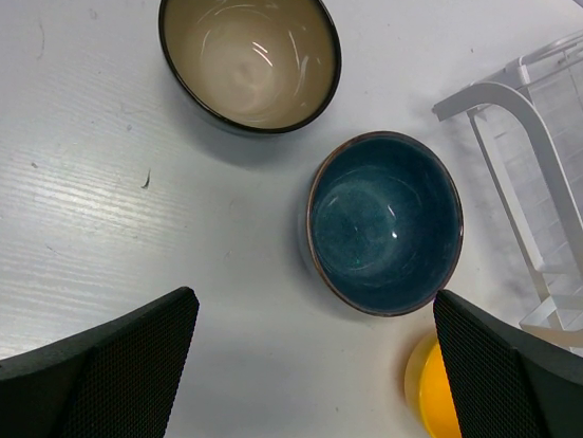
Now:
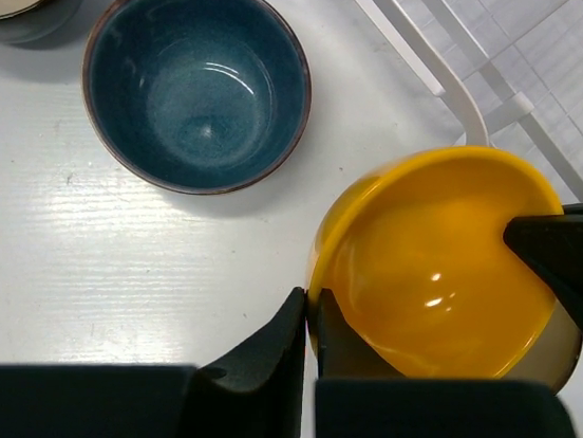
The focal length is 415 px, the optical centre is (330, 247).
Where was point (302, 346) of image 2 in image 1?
on the gripper
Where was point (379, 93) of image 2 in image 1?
[472, 241]
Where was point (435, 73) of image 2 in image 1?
out of view
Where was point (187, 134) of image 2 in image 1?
[335, 241]
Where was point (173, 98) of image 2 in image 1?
[332, 208]
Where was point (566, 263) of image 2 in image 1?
moved
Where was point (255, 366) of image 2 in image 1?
on the gripper
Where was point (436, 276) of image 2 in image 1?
out of view
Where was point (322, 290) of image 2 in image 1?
on the gripper
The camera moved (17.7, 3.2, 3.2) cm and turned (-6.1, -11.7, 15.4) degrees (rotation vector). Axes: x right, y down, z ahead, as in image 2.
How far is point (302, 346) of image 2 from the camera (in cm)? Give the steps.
Match in image 1: it moves with the camera, so can't triangulate
Depth by eye ≈ 9.5 cm
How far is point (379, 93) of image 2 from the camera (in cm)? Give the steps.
Match in image 1: (472, 241)
Lens distortion: small
With the camera's turn undone = (472, 241) rotated by (6.1, 11.7, -15.4) degrees = (563, 140)
Parallax in x = 563 − 379 = 184 px
Pixels from centre = 563 − 330 = 233 px
Depth = (focal length × move right − pixels from centre × move ahead) / parallax = (415 × 17.7 − 233 × 3.2) / 184 = (7345.5 − 745.6) / 184 = 6599.9 / 184 = 35.9 cm
